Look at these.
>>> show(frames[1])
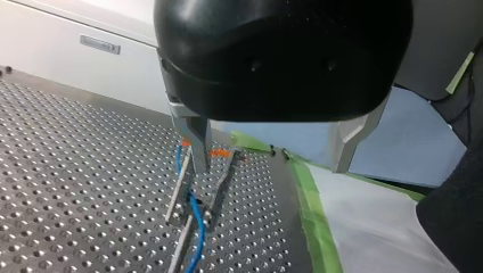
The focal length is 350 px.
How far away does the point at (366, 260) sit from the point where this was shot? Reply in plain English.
About 46.0 cm.

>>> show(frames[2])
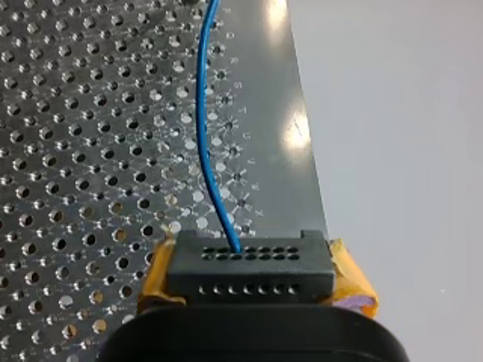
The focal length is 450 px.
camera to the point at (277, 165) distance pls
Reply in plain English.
The point at (277, 165) sits about 34.3 cm away.

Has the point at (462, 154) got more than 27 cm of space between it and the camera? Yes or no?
yes

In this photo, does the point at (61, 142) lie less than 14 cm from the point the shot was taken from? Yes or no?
no

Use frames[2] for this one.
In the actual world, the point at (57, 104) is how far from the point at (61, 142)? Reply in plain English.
Roughly 2.8 cm in a straight line.

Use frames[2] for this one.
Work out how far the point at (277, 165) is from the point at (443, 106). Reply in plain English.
Around 15.3 cm.

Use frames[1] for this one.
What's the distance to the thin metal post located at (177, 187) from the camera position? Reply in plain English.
Depth: 21.3 cm.

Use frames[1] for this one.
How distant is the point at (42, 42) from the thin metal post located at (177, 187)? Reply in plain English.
Straight line: 104.9 cm.

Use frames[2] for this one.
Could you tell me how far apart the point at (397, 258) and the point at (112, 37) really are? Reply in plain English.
Approximately 27.8 cm.

